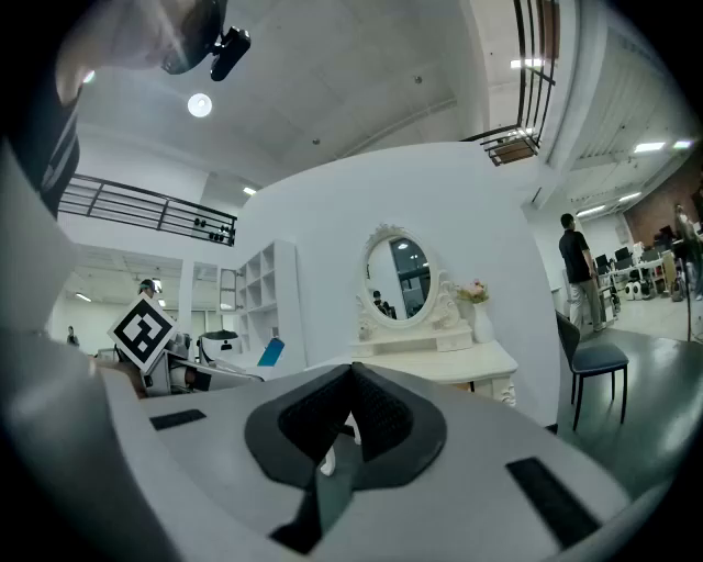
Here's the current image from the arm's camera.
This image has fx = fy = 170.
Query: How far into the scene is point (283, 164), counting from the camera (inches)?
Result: 166.4 inches.
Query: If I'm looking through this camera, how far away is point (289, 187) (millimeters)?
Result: 2022 millimeters.
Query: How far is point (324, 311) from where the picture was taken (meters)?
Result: 1.387 meters.
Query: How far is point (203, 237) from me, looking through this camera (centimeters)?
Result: 355.7 centimeters.
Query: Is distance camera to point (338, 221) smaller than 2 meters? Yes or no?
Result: Yes.
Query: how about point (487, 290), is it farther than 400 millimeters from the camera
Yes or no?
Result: Yes.
